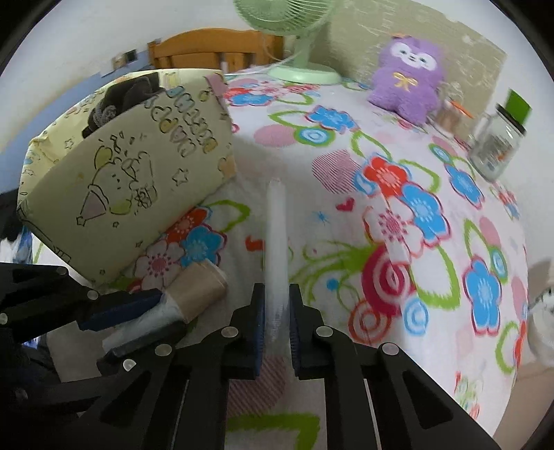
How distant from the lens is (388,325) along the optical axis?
12.0cm

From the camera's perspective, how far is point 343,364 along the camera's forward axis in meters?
0.061

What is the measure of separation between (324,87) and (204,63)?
621mm

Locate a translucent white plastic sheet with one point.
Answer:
(276, 225)

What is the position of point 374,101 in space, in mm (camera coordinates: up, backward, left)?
(257, -311, -186)

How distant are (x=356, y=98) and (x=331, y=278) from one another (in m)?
0.366

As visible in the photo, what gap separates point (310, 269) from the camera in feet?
0.465

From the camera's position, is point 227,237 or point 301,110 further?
point 301,110

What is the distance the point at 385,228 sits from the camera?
0.161 m

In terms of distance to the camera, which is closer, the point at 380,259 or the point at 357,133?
the point at 380,259

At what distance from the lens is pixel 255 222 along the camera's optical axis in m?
0.161

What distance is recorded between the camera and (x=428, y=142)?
0.258 meters

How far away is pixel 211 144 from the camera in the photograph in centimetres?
13.7

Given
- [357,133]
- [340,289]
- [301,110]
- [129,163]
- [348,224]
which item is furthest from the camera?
[301,110]

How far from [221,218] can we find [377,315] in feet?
0.439

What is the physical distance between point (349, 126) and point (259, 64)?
46.9 cm

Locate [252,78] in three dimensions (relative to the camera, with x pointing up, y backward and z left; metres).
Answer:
(0.338, -0.361, 0.049)

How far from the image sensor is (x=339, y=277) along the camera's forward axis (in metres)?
0.139

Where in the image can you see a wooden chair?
(207, 45)
